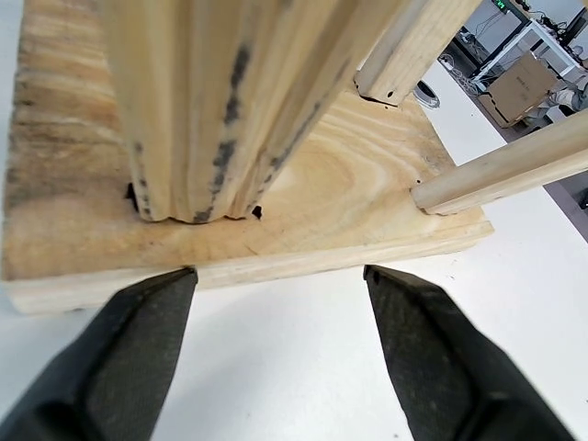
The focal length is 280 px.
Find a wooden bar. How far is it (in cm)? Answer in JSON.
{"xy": [552, 153], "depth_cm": 13.8}
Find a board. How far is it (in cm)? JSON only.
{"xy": [340, 209], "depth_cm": 15.8}
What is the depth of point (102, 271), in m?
0.093
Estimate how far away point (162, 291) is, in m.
0.076
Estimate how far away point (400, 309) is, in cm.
7.7
